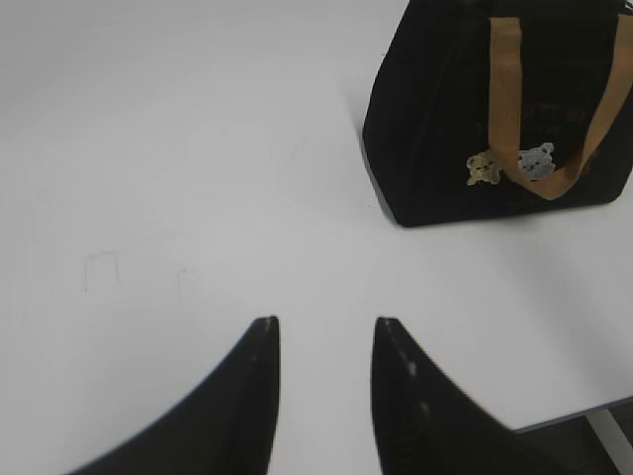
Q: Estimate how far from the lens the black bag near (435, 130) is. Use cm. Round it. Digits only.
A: 36
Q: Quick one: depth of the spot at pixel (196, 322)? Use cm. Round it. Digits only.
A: 36
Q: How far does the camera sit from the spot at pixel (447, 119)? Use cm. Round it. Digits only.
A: 36
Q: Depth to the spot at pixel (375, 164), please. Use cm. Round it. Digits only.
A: 46
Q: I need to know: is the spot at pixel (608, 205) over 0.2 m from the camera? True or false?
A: True
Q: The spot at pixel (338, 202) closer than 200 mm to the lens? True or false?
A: False
